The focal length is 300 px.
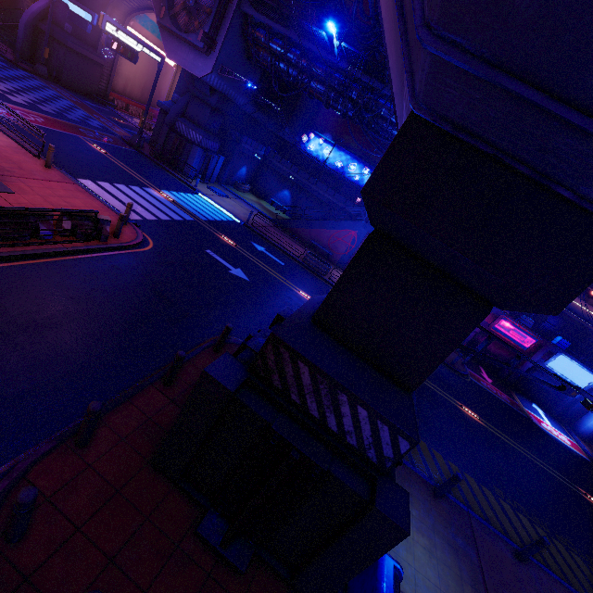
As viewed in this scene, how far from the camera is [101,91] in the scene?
34.7m

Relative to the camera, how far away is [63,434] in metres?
5.52

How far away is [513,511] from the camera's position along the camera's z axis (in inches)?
441

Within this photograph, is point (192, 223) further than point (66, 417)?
Yes

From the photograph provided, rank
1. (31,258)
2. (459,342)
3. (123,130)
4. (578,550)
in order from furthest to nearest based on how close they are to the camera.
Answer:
(123,130)
(578,550)
(31,258)
(459,342)

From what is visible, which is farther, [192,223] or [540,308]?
[192,223]

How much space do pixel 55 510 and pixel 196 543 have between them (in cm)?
233

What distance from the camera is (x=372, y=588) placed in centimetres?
513

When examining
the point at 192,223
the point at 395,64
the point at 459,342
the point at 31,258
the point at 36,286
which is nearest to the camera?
the point at 459,342

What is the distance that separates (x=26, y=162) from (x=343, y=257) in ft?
73.1

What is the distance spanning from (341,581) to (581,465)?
23293 millimetres

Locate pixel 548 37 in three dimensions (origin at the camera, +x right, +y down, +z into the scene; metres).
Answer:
(1.37, -1.41, 1.61)

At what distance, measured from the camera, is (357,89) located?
64.4 feet

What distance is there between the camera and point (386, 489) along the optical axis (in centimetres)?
483

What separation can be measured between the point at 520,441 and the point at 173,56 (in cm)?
3401

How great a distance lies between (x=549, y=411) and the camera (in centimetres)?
2592

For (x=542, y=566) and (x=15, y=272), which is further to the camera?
(x=542, y=566)

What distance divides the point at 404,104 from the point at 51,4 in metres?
40.1

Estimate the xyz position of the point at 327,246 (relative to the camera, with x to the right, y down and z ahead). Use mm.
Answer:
(2967, -4827, 28344)

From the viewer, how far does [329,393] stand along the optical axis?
4.98 metres

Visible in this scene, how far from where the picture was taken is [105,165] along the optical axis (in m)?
18.5

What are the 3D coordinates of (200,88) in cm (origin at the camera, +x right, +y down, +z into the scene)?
(-776, -1684, 2400)

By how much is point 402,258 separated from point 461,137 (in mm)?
1719
